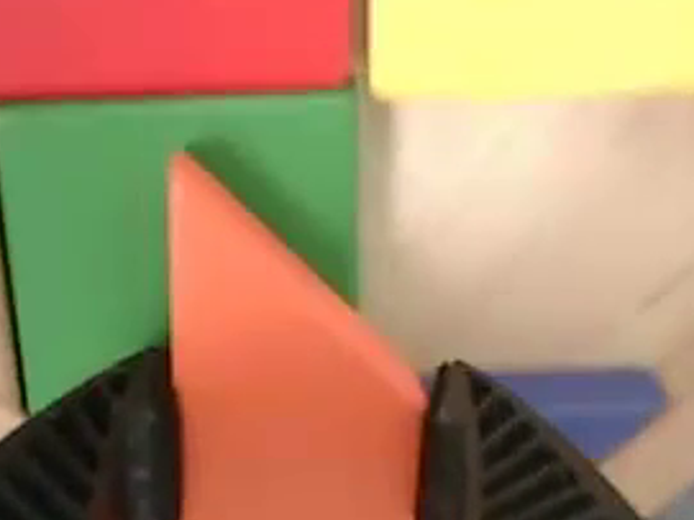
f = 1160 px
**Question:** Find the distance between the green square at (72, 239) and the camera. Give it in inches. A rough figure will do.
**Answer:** 5 inches

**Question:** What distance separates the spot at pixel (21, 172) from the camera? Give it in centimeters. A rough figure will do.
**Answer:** 12 centimeters

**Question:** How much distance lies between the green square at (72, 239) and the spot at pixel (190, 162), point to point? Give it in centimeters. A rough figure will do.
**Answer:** 2 centimeters

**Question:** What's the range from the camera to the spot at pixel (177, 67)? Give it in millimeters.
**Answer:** 114 millimeters

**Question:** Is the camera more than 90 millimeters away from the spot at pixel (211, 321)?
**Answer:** yes

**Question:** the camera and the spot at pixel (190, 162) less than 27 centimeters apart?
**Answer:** yes

